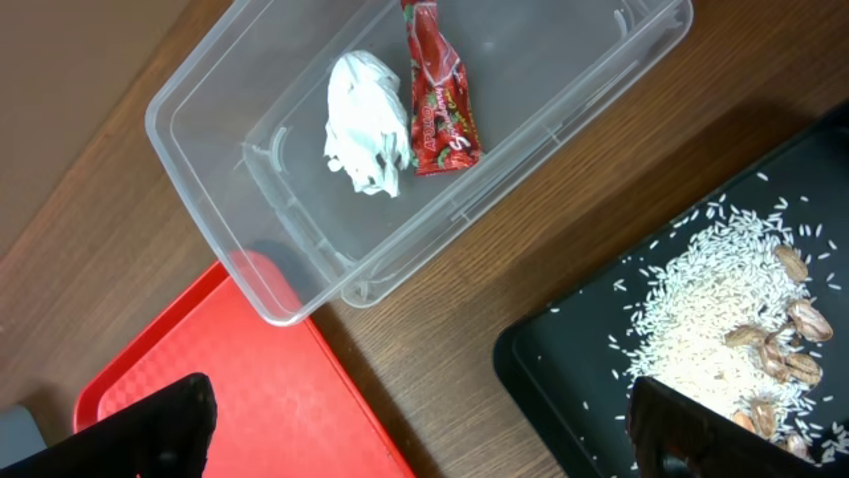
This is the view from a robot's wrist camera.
How far does the white tissue at (366, 124) extend at its longest?
[A] 101 mm
[B] 55 mm
Answer:
[A] 101 mm
Could you tell me whether the white tissue at (366, 124) would fit into a gap 27 mm wide?
[A] No
[B] Yes
Answer:
[A] No
If I'm looking through this camera, how far away is the black tray at (555, 357)?
[A] 305 mm
[B] 145 mm
Answer:
[A] 305 mm
